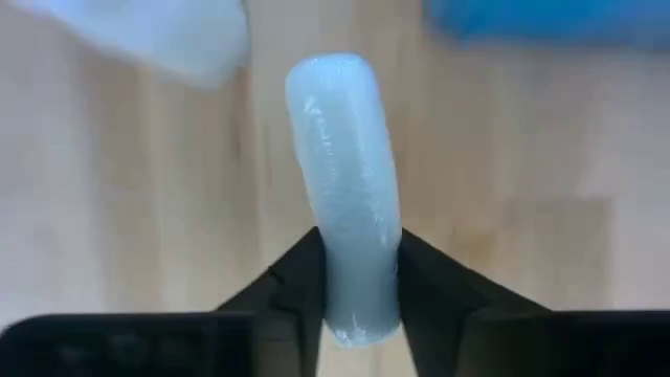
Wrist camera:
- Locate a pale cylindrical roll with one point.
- <345, 189>
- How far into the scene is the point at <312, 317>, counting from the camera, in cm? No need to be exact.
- approx. 7 centimeters
